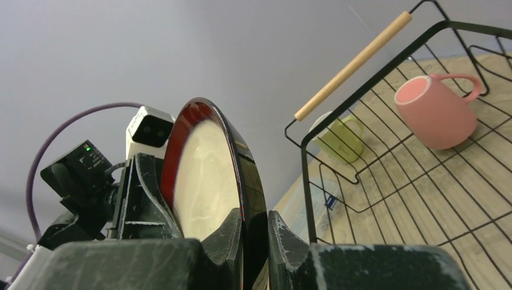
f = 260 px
The width across the pink mug at <436, 113> works out to 10 cm.
The depth of the pink mug at <436, 113> is 38 cm.
